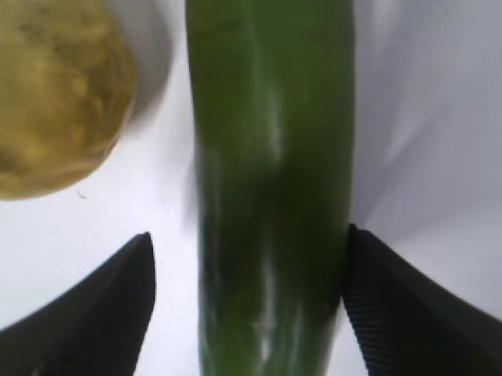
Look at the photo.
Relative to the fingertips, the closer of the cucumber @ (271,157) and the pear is the cucumber.
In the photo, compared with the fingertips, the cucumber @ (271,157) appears higher.
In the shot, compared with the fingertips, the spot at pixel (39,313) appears lower.
